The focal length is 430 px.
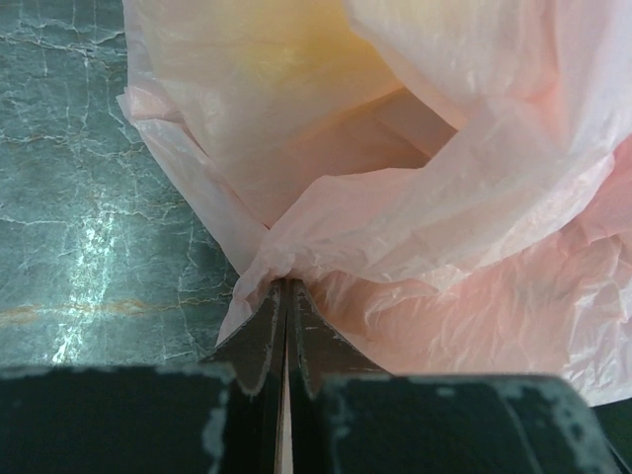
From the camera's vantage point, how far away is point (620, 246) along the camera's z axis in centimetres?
16.9

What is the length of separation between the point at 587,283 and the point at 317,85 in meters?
0.13

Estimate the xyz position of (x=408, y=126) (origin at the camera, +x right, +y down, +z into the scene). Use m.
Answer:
(0.033, -0.040, 0.158)

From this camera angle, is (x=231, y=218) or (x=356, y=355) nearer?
(x=356, y=355)

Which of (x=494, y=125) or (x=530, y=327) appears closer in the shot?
(x=494, y=125)

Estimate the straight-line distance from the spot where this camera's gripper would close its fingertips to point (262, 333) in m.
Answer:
0.05

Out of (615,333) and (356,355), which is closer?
(356,355)

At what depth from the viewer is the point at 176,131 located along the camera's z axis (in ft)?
0.46

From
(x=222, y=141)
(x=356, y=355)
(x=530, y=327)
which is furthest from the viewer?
(x=530, y=327)

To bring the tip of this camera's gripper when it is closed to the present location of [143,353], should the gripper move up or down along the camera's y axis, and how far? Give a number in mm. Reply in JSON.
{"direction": "down", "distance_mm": 21}

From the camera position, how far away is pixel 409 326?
157 mm

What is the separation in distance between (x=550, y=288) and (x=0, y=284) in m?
0.20

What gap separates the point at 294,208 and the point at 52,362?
9.5 cm

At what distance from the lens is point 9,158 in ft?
0.42

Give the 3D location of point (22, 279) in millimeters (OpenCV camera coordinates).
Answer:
(-94, 14, 131)

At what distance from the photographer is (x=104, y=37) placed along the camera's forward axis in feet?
0.44

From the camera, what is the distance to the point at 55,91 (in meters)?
0.13

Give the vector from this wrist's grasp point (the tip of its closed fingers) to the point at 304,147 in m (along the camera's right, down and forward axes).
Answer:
(0.006, -0.051, 0.003)

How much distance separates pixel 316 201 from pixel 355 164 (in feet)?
0.09

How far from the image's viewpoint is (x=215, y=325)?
0.494 feet

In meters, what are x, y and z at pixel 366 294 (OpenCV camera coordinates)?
(0.017, 0.020, 0.148)

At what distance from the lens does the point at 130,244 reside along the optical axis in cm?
14.0

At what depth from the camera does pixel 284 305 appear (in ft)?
0.40

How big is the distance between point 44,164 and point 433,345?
0.15 metres

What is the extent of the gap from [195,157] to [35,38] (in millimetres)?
61

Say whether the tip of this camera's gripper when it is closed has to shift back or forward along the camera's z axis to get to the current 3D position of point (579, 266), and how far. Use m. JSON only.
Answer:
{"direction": "forward", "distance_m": 0.021}

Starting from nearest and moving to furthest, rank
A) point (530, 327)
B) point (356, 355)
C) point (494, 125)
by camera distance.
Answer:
point (356, 355) < point (494, 125) < point (530, 327)
